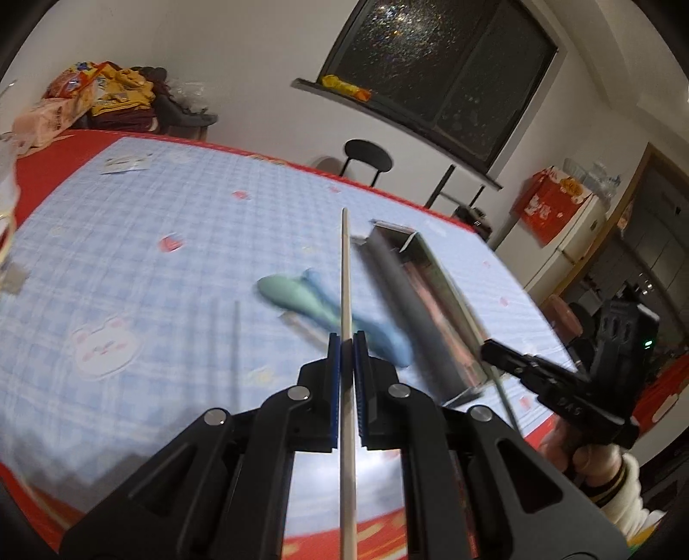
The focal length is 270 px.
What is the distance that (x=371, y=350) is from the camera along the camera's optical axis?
26.3cm

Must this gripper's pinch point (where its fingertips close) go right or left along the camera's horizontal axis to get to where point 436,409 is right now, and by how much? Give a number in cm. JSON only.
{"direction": "right", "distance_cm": 2.8}

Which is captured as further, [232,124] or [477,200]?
[477,200]

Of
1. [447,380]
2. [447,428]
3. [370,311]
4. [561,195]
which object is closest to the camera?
[447,428]

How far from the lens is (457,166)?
58.78 inches

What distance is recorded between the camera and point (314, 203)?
17.87 inches

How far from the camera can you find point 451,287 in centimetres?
36.1

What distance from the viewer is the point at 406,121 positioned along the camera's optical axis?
1.292m

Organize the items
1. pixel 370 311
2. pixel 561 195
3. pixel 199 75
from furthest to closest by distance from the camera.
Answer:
pixel 561 195 → pixel 199 75 → pixel 370 311

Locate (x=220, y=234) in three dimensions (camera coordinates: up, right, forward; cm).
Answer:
(5.1, -14.8, 29.1)

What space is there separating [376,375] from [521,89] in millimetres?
2213

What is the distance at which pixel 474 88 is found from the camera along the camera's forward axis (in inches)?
48.65

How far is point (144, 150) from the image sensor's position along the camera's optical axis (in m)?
0.353

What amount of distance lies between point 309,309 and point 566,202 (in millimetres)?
2039

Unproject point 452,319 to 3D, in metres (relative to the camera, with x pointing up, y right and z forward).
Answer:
(-0.061, 0.153, 0.349)

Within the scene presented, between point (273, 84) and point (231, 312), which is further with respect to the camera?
point (273, 84)

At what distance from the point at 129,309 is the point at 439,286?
1.271 ft

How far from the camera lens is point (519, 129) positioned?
4.661ft

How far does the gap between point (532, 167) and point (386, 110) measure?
1.324m

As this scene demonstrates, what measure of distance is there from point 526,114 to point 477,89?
502 millimetres

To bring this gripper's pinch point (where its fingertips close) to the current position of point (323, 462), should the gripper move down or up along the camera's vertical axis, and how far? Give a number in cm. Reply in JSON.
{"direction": "down", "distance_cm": 9.9}

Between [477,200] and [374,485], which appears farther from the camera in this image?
[477,200]

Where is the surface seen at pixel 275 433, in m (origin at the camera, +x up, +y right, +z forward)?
(-0.042, -0.018, 0.060)

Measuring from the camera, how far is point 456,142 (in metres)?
1.524

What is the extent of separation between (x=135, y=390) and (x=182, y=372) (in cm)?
4.2

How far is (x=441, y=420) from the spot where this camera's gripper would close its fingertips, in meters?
0.072

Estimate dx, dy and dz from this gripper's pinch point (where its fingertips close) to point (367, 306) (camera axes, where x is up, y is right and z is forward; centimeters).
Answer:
(-0.1, 2.7, 18.0)
